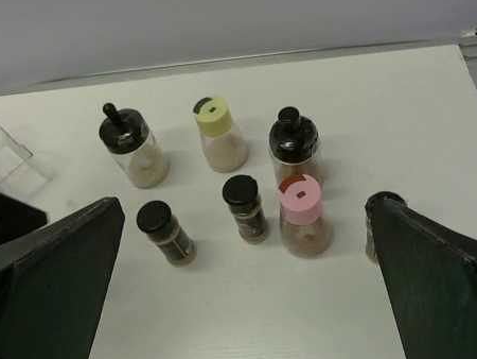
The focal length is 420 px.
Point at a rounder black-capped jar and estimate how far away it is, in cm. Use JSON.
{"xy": [157, 220], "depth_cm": 45.8}
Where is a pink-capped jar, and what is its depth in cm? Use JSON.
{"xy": [305, 231], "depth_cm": 46.6}
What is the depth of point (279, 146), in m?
0.487
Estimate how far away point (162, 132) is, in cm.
67.8
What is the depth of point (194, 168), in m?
0.622
